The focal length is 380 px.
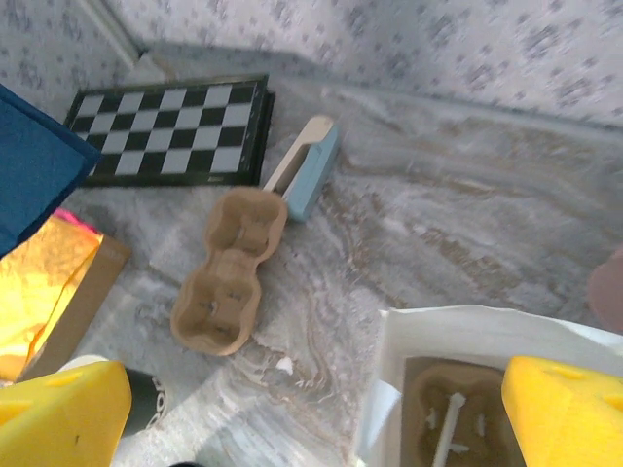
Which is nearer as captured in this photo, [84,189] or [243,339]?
[243,339]

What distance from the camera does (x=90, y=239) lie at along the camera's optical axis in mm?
515

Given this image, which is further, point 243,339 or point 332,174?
point 332,174

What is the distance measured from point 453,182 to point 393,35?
21.7cm

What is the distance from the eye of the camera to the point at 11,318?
0.488 m

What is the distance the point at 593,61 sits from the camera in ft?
1.438

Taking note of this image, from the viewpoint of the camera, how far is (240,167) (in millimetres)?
528

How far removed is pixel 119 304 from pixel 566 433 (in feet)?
1.820

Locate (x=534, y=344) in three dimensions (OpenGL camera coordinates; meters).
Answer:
(0.122, -0.061, -0.208)

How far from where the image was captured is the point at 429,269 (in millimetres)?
459

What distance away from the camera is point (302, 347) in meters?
0.451

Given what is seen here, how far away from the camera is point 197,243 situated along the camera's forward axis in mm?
540

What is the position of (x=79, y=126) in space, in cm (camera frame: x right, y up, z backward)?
(-39.2, 18.0, -63.2)

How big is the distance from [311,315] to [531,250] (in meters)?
0.273

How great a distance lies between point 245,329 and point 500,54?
46.1 centimetres

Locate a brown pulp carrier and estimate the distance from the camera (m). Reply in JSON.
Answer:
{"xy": [462, 418], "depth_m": 0.381}

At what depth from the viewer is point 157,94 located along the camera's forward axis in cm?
62.6

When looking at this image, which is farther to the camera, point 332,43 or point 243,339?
point 332,43
